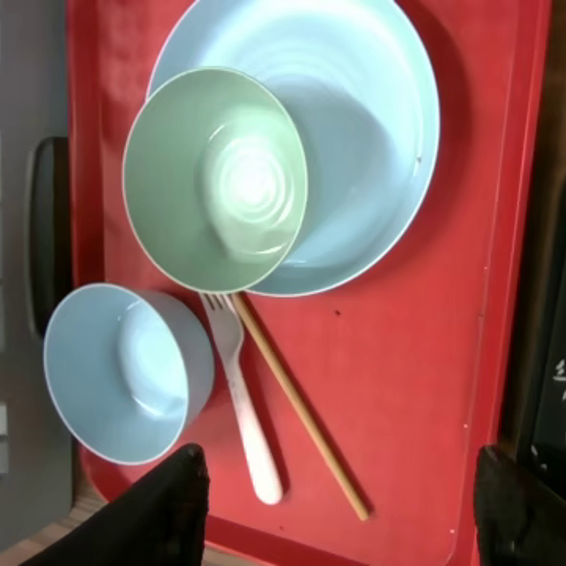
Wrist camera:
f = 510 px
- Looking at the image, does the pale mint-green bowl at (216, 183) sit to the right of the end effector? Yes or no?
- No.
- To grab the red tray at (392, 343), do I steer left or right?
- Right.
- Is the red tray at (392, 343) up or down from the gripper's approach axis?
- Down.
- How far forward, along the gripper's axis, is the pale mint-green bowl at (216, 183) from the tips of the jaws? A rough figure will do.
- 246 mm.
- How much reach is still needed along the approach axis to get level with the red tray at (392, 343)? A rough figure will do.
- 185 mm.
